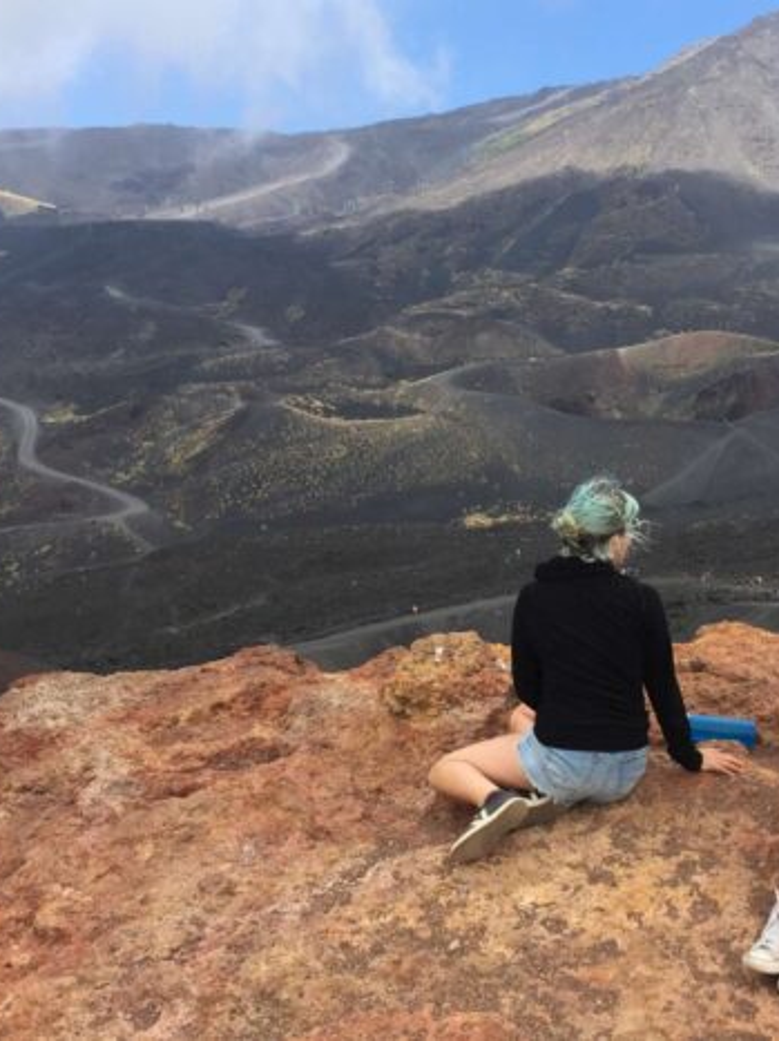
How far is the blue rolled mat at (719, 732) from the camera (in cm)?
561.7
